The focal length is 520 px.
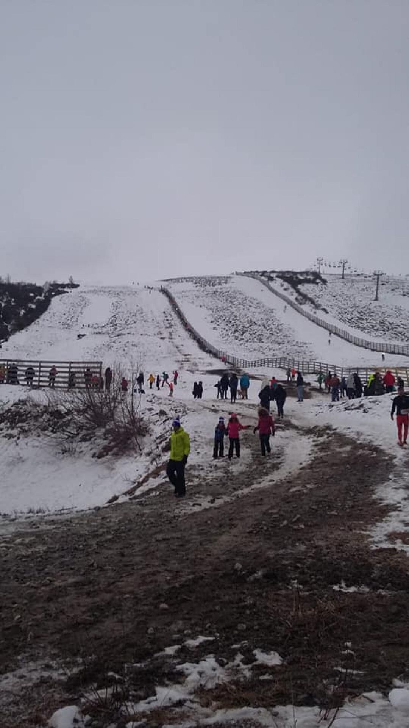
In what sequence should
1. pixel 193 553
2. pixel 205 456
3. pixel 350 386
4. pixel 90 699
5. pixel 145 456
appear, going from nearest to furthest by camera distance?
pixel 90 699 → pixel 193 553 → pixel 205 456 → pixel 145 456 → pixel 350 386

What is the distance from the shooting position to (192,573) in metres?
6.64

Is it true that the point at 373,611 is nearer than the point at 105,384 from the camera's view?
Yes

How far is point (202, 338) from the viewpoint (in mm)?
61250

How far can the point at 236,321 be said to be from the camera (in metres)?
72.4

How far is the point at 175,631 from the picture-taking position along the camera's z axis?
4953 millimetres

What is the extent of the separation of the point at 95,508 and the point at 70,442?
12281 millimetres

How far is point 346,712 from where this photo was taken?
11.1 ft

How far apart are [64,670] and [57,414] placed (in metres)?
23.1

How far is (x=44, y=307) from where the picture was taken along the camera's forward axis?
242 feet

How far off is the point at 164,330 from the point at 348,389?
137 feet

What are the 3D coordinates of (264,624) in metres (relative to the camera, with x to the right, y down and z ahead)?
(0.57, 2.49, 4.95)

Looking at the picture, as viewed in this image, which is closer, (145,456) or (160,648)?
(160,648)

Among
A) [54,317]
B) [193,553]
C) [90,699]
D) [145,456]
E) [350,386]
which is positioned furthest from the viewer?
[54,317]

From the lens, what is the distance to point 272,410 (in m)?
24.9

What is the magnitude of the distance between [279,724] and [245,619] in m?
1.83

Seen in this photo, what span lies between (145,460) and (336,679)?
16.4m

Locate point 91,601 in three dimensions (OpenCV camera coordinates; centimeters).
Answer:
(-129, 271, 589)

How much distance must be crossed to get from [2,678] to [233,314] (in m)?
72.8

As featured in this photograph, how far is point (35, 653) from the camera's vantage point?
15.2 feet

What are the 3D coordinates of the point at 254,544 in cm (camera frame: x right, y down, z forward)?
(74, 269, 771)

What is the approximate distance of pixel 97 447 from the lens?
23469mm

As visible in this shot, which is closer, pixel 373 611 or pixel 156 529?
pixel 373 611
